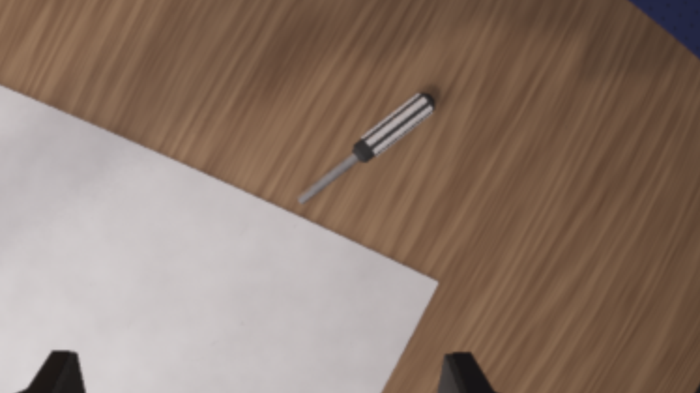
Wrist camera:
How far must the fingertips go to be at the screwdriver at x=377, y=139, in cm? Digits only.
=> 21.9
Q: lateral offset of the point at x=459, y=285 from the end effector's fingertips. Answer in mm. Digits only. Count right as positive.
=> 124
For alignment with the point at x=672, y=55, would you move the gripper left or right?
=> right
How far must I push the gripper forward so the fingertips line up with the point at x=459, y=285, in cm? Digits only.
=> 19.4
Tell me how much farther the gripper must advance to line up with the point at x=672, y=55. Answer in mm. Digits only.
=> 242
